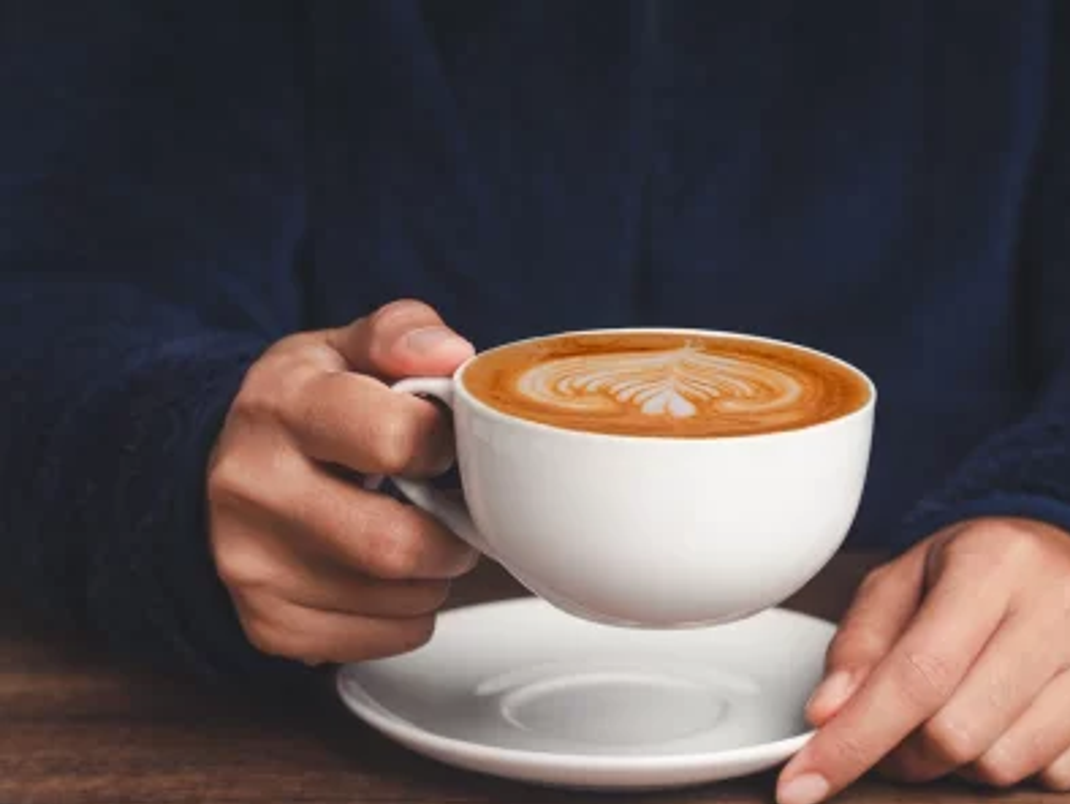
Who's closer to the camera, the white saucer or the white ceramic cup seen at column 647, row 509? white ceramic cup
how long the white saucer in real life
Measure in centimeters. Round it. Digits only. 15
